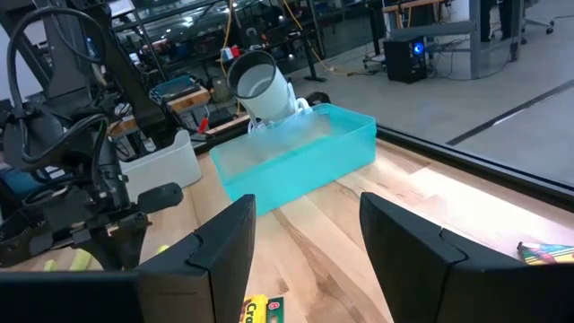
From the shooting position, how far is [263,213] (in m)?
0.431

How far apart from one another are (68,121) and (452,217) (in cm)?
47.1

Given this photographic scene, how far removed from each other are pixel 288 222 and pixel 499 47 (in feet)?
11.814

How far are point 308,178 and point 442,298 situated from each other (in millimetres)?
369

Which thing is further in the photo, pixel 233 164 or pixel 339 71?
pixel 339 71

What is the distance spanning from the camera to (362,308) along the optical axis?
0.259 meters

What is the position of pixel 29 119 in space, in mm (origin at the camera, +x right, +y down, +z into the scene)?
(-274, -43, 310)

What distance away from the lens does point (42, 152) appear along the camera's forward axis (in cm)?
30.3

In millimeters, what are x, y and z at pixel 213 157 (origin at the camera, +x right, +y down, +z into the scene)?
(-129, -5, 525)

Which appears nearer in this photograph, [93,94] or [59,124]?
[59,124]

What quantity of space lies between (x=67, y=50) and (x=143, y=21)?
385.9 cm

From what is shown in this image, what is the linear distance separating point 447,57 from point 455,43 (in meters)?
0.255

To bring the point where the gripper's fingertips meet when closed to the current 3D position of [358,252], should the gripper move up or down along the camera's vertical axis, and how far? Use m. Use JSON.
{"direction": "down", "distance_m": 0.082}

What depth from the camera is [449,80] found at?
10.138 feet

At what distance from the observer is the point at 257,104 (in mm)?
579

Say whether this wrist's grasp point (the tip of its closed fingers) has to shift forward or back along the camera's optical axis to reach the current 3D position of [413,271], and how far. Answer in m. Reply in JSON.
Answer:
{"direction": "back", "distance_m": 0.033}

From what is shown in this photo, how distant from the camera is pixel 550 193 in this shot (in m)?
0.298

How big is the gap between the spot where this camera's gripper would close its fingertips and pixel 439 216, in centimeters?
27.6

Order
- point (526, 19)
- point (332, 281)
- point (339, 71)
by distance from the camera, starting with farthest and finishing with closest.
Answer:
1. point (339, 71)
2. point (526, 19)
3. point (332, 281)

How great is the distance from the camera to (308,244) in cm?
35.0

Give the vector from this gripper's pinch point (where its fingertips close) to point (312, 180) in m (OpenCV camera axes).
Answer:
(0.030, 0.012, 0.329)

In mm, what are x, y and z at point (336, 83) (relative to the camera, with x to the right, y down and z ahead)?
(754, -1110, 4280)

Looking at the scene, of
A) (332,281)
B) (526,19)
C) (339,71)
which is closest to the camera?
(332,281)

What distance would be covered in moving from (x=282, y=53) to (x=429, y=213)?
4.496 m

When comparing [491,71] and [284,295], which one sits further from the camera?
[491,71]

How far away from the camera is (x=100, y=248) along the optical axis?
36.4 centimetres

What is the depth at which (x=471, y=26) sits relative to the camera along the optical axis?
2.753 meters
